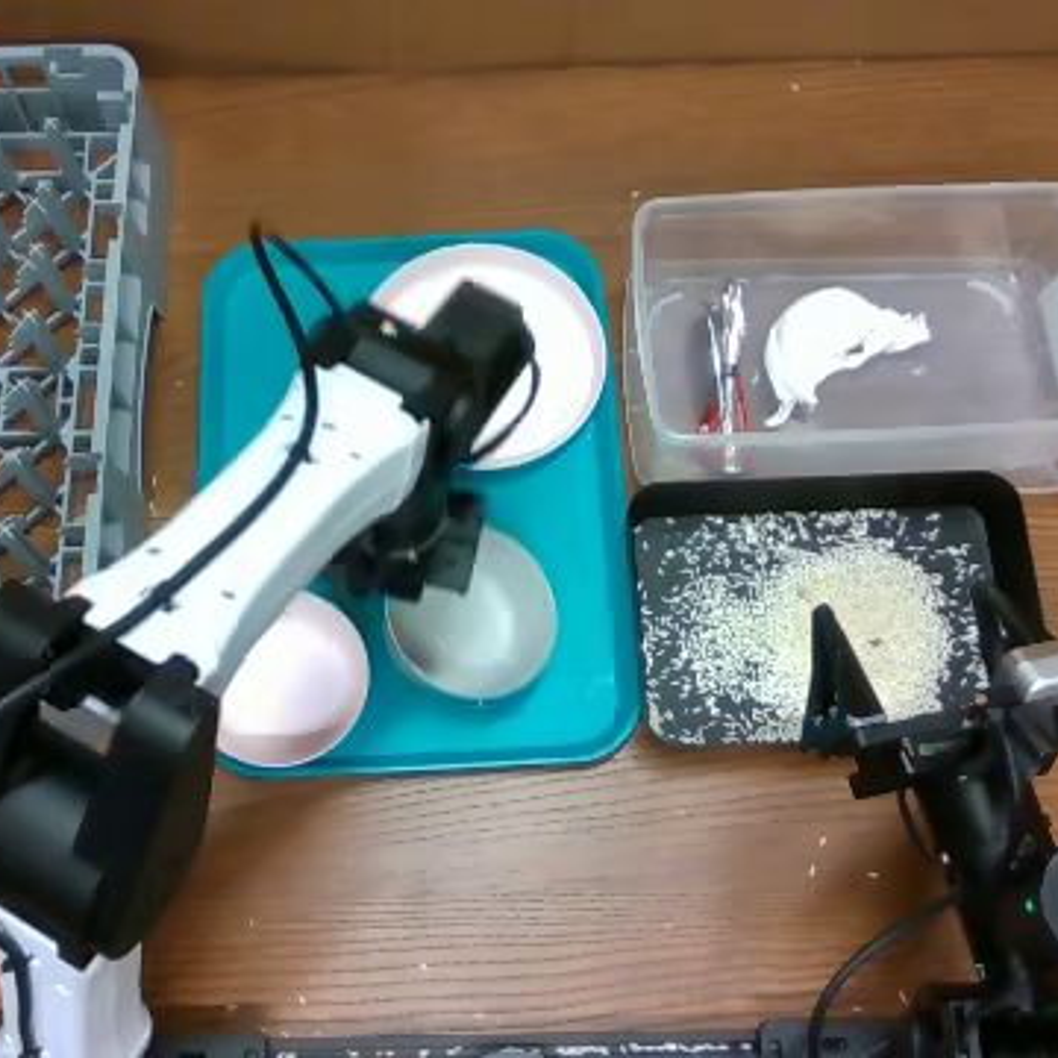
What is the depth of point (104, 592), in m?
0.482
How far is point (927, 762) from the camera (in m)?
0.672
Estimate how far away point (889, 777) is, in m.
0.681
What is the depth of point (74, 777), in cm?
49.4
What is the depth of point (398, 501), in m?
0.600
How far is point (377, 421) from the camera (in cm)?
57.4
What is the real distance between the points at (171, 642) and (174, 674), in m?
0.016
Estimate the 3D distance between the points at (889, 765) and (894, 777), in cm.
0.7
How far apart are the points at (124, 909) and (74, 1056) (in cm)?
18.6
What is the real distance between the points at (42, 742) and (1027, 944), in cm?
44.6
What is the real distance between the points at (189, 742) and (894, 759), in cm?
39.0
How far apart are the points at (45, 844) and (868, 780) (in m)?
0.432
